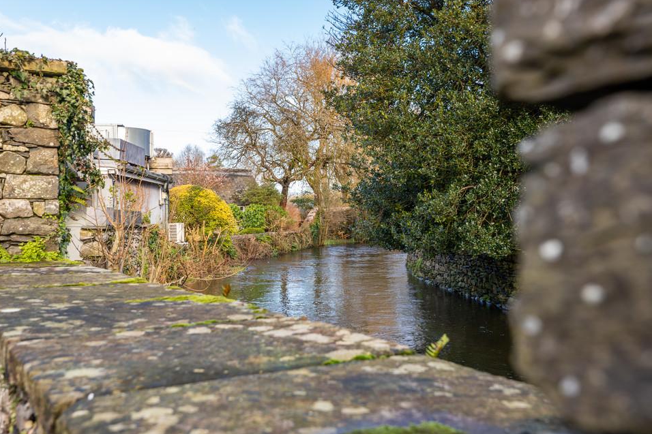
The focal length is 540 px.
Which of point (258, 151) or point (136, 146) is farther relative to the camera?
point (258, 151)

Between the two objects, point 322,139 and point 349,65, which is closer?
point 349,65

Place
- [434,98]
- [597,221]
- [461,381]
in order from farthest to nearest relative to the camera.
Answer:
[434,98] > [461,381] > [597,221]

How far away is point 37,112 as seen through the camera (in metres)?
6.03

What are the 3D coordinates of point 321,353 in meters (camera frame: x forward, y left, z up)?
(1.82, 0.01, -0.46)

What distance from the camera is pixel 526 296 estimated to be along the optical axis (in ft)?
2.03

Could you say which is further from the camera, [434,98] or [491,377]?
[434,98]

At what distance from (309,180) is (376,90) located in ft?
53.7

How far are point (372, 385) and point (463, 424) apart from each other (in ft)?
1.12

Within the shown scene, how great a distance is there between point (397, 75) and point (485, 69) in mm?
1893

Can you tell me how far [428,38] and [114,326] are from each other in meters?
9.10

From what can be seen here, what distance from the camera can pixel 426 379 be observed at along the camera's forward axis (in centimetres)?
153

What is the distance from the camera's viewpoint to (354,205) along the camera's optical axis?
13.6 metres

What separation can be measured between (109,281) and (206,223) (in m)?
15.0

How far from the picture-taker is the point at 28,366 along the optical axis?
1.74 metres

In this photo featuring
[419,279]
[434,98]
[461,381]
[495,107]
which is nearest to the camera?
[461,381]

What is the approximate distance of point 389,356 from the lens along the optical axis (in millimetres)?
1783

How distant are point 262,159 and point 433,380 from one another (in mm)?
26553

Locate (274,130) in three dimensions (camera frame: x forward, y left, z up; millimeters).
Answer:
(26946, 2567, 4319)

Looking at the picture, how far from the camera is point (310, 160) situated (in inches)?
1050

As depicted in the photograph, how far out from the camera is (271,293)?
12.0 m

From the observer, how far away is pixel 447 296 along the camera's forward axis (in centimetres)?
1215

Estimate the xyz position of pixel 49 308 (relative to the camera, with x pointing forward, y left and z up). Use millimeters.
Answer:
(2795, 1430, -476)
